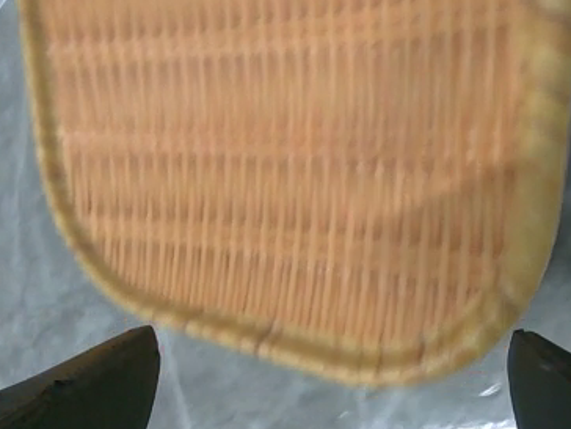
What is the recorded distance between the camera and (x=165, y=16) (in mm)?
206

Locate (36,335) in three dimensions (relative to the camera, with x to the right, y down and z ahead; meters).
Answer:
(-0.129, 0.064, 0.331)

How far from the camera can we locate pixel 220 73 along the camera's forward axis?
7.53 inches

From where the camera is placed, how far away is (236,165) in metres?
0.20

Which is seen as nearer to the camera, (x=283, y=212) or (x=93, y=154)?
(x=283, y=212)

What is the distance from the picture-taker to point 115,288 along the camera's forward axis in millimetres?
242

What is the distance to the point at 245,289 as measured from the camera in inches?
8.05

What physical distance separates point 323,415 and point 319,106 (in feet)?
0.37

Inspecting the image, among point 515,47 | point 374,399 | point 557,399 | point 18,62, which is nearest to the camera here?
point 557,399

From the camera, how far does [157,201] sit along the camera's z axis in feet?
0.74

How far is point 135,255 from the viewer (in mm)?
235

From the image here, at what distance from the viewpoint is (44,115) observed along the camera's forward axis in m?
0.25

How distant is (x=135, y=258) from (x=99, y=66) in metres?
0.07

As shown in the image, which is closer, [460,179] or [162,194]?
[460,179]

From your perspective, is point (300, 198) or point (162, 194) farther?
point (162, 194)

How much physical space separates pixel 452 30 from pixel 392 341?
0.283 ft

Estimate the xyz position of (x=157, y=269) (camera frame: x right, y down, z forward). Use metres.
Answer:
(-0.046, 0.020, 0.229)

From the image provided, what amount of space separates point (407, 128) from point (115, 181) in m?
0.12

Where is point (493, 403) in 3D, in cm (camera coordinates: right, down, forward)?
(6.3, 5.7, 17.7)

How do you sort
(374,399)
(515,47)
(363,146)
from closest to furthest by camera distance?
(515,47)
(363,146)
(374,399)

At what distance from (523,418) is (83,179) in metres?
0.18

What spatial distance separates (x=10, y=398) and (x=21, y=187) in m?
0.23

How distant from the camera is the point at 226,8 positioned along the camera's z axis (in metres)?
0.18
